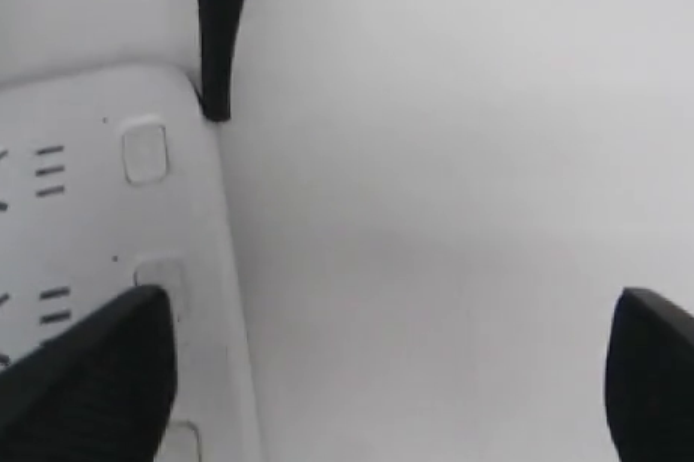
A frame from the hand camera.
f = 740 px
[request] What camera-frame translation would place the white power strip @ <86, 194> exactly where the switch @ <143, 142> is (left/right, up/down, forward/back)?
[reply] 1.3 cm to the right, 1.4 cm up, 0.6 cm forward.
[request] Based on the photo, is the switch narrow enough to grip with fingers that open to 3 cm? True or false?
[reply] True.
